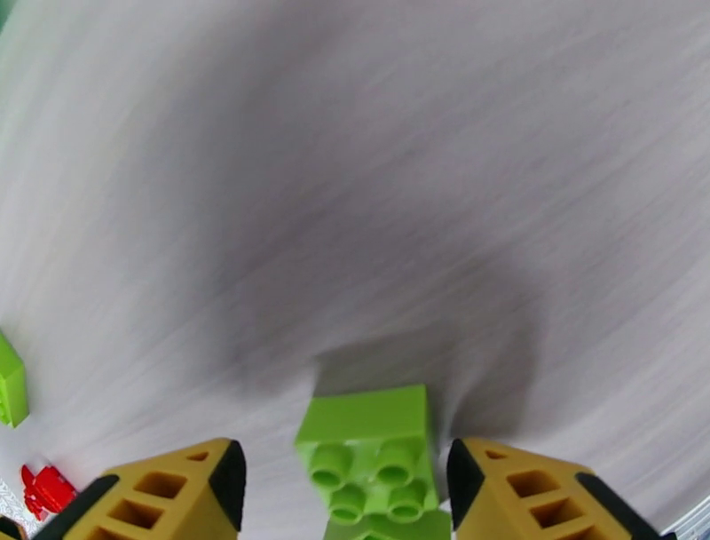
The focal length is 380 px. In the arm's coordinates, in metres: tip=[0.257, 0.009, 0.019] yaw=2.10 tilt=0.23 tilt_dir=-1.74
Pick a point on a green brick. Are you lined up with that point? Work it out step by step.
Green brick: at (363, 445)
Spot straight below the gripper: (361, 459)
Error right in the picture ≈ 0.002 m
Error up in the picture ≈ 0.015 m
Picture right, in the arm's axes = (cos(yaw), sin(yaw)) = (cos(2.10), sin(2.10)) = (-0.505, 0.863)
Picture up, in the arm's axes = (-sin(yaw), cos(yaw)) = (-0.863, -0.505)
Move = error right × picture right + error up × picture up = 0.002 × (-0.505, 0.863) + 0.015 × (-0.863, -0.505) = (-0.014, -0.006) m
Target = tip + move = (0.257, 0.009) + (-0.014, -0.006) = (0.243, 0.003) m
Length of the move = √((-0.014)² + (-0.006)²) = 0.015 m
Lined up (within 0.02 m)? 0.015 < 0.02, so yes
